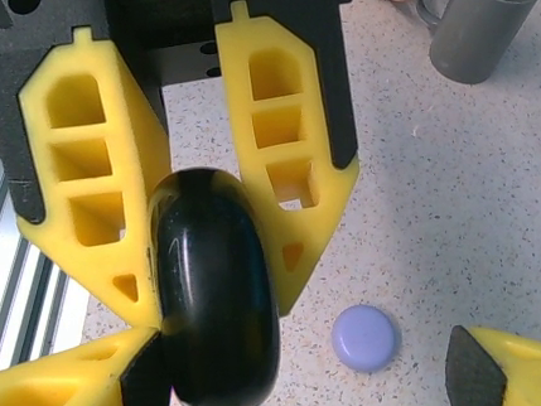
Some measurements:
I need to know: is the lavender case seen at 366,337 over 0.7m from the camera?
no
Judging from the image, how far is the lavender case seen at 366,337 from the spot at pixel 377,256?
approximately 0.079m
quick q: the spot at pixel 269,133 under 0.04m from the cam?
no
Estimate the camera's range to the spot at pixel 267,160.
approximately 0.103m
Give me the depth of the spot at pixel 175,139.
approximately 0.474m
What's the z-distance of the spot at pixel 151,97 from the camera?
approximately 0.129m
Is the spot at pixel 377,256 in excess of 0.8m from the lens?
no
